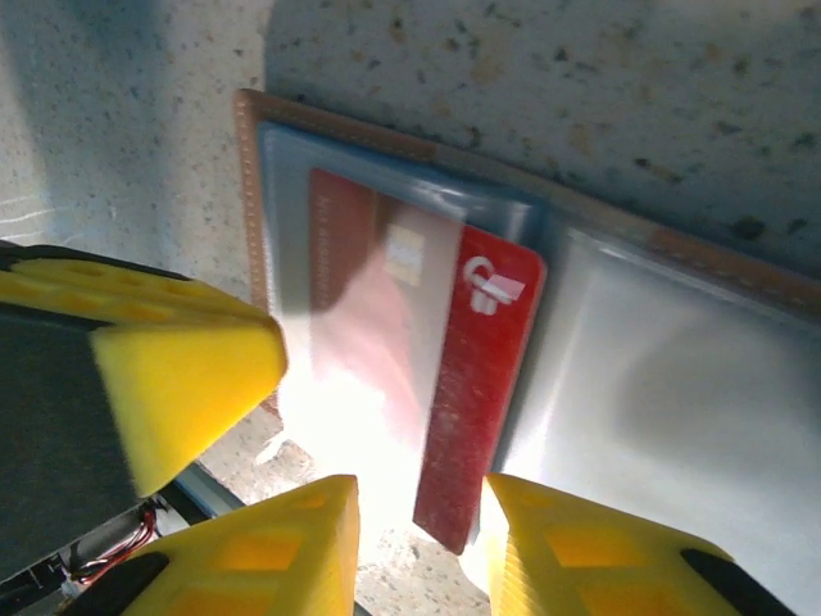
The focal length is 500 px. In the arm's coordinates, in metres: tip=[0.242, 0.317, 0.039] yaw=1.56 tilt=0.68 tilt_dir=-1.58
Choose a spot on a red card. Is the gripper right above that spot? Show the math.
Red card: at (481, 347)
Going straight down, the gripper lands at: (475, 446)
Gap right in the image: about 0.001 m
Gap up in the image: about 0.024 m
Image right, in the arm's axes = (cos(yaw), sin(yaw)) = (cos(1.56), sin(1.56)) = (0.011, 1.000)
Image up, in the arm's axes = (-sin(yaw), cos(yaw)) = (-1.000, 0.011)
Move = gap right * image right + gap up * image up = 0.001 * (0.011, 1.000) + 0.024 * (-1.000, 0.011) = (-0.024, 0.001) m
Target = tip + move = (0.242, 0.317) + (-0.024, 0.001) = (0.218, 0.318) m
Length of the move = sqrt((-0.024)^2 + 0.001^2) = 0.024 m
Lined up (within 0.02 m)? 0.024 >= 0.02, so no
